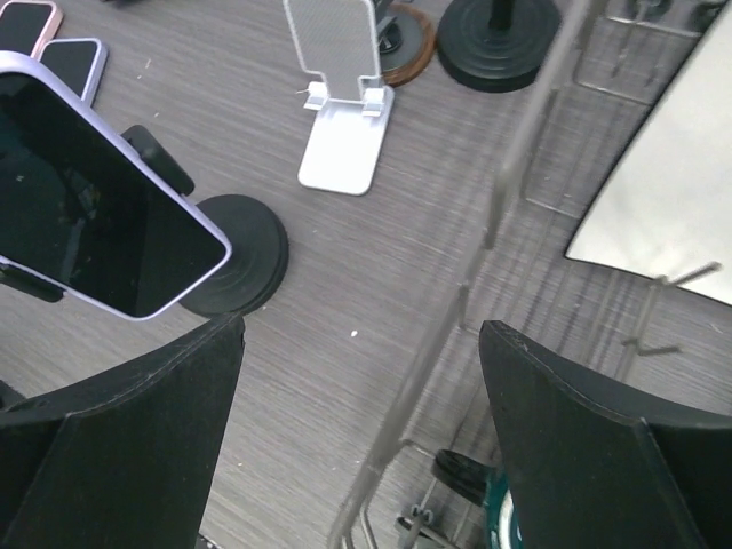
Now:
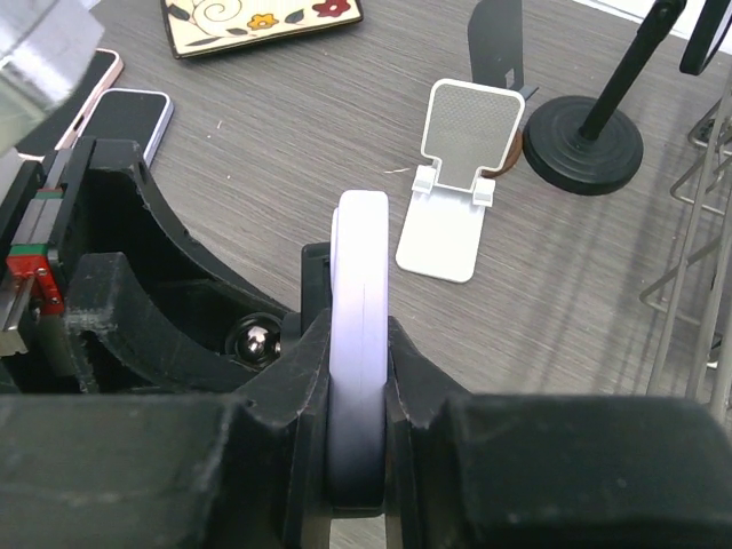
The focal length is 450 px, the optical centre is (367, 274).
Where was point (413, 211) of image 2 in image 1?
[316, 128]
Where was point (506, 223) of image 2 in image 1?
[411, 131]
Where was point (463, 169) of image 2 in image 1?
[347, 81]
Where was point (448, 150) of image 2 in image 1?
[325, 63]
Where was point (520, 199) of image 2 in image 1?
[428, 105]
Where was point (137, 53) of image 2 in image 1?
[76, 1]
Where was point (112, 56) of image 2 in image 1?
[49, 7]
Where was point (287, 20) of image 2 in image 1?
out of view
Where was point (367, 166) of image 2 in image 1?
[280, 88]
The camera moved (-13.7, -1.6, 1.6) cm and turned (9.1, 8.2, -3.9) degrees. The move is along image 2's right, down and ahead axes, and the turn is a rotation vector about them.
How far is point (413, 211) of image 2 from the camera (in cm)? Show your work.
Same point in image 1: (316, 128)
Lens distortion: small
With the camera's turn undone = (316, 128) rotated by (-9.1, -8.2, 3.9) degrees = (260, 196)
Disparity in x = 260 − 413 = -153 px
Pixels from centre = 260 − 367 = -107 px
Depth = (focal length × move right − pixels from centre × move ahead) / disparity = (450 × (-13.7) − (-107) × 1.6) / (-153) = (-6165 − (-171.2)) / (-153) = -5993.8 / (-153) = 39.2 cm
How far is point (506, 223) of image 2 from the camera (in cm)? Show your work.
Same point in image 1: (411, 131)
Lens distortion: small
With the camera's turn undone = (411, 131) rotated by (-9.1, -8.2, 3.9) degrees = (353, 208)
Disparity in x = 353 − 506 = -153 px
Pixels from centre = 353 − 367 = -14 px
Depth = (focal length × move right − pixels from centre × move ahead) / disparity = (450 × (-13.7) − (-14) × 1.6) / (-153) = (-6165 − (-22.4)) / (-153) = -6142.6 / (-153) = 40.1 cm
